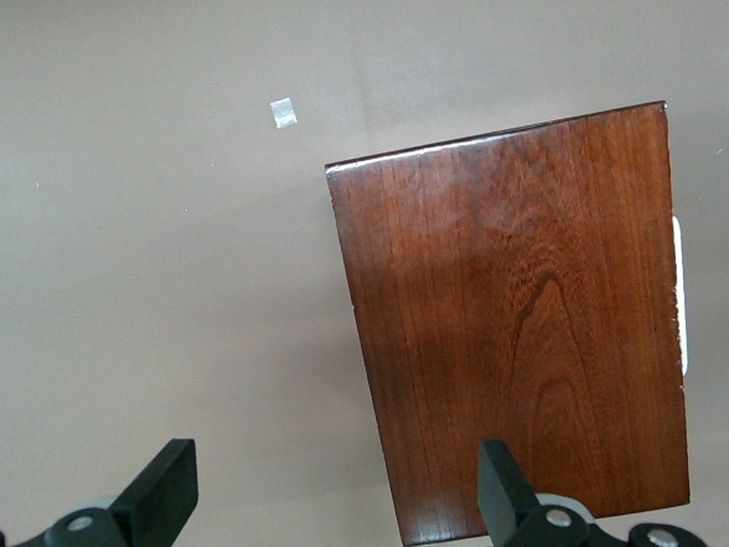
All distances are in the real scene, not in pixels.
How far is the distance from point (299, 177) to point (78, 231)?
0.288 m

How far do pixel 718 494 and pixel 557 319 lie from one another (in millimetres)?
488

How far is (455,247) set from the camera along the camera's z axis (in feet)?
1.227

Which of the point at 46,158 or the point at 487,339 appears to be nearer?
the point at 487,339

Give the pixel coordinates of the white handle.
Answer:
(680, 300)

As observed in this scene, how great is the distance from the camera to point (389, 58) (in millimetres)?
548

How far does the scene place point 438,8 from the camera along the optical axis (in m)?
0.535

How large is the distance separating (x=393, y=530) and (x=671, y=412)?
1.389 feet

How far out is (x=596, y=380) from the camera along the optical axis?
0.391m

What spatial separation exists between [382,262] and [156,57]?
0.394 meters

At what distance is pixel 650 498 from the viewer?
412 mm

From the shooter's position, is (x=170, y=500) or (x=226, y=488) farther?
(x=226, y=488)

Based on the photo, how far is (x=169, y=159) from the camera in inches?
22.83

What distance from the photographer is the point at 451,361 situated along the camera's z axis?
0.392 meters

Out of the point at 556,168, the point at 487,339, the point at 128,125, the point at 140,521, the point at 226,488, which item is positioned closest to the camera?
the point at 140,521

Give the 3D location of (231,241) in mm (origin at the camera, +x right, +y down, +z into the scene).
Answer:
(-165, -40, 597)

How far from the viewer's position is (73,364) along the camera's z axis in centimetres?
63.7

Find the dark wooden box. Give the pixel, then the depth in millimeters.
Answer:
(513,333), 386 millimeters

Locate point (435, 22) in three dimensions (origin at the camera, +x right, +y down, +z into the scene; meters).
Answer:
(0.080, -0.282, 0.539)
